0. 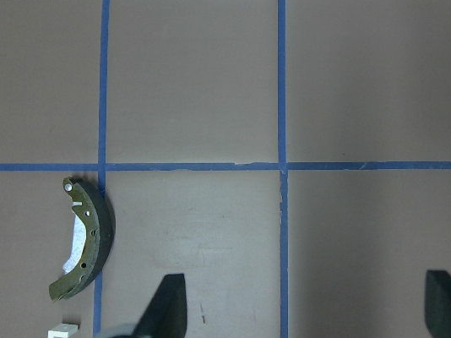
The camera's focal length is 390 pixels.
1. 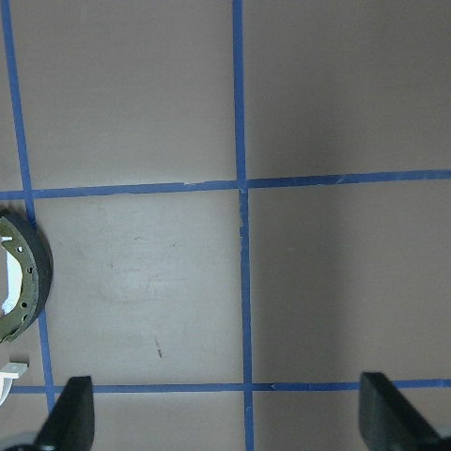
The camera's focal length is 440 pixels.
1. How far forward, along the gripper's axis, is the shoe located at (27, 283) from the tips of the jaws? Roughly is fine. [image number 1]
~32 centimetres
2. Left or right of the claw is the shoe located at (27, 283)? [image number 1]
left
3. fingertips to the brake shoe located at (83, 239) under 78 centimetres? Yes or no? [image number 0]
yes
